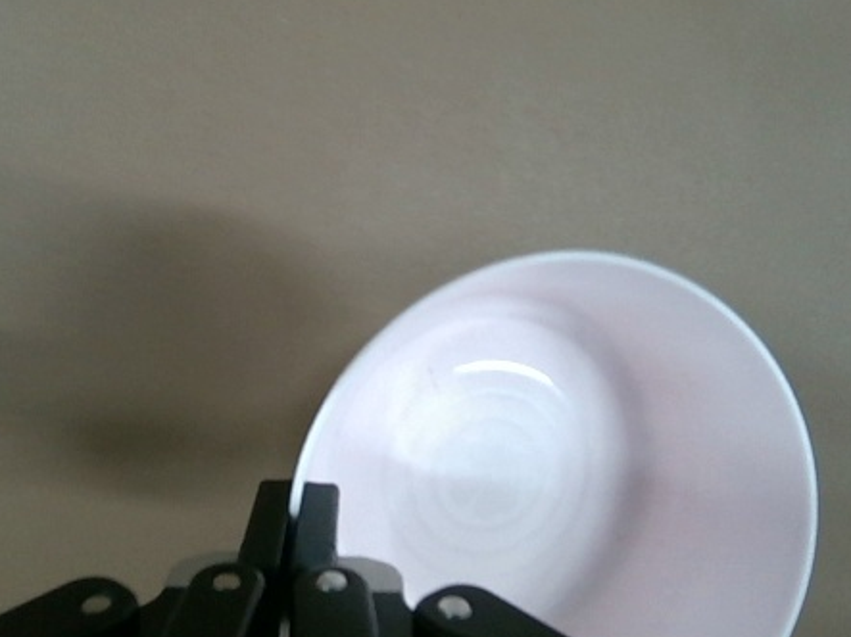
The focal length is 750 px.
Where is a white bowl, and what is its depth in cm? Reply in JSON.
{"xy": [571, 438], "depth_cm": 19.9}
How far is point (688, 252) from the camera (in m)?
0.356
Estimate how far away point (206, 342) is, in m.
0.308
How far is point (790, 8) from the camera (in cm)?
35.2
